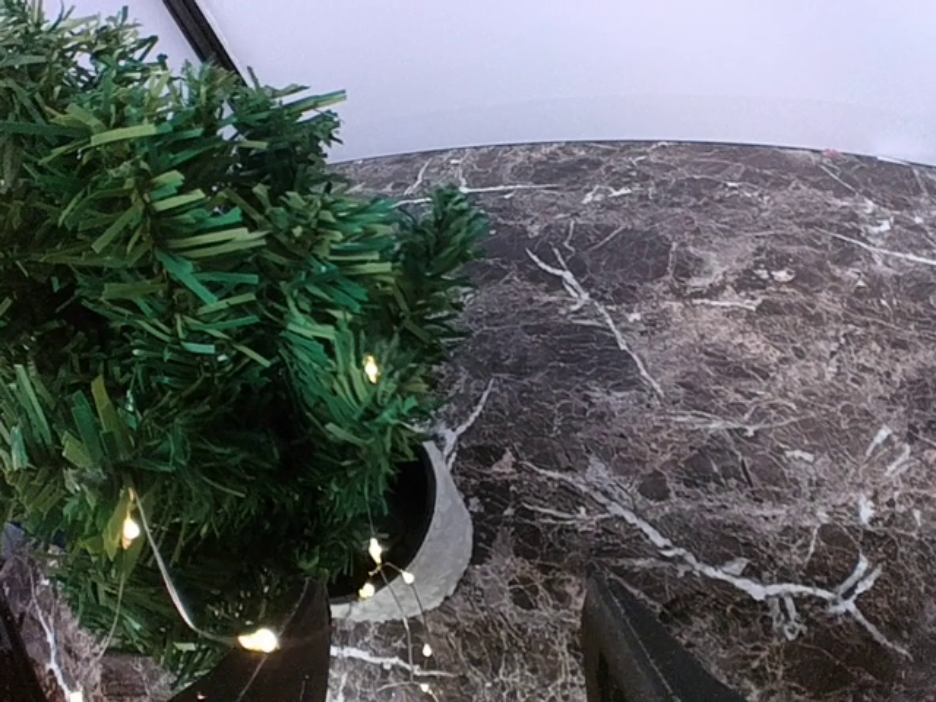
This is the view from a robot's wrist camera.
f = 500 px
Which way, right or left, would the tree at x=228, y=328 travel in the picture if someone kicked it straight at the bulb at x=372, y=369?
right
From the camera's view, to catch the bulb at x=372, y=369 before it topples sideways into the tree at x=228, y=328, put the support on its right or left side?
left
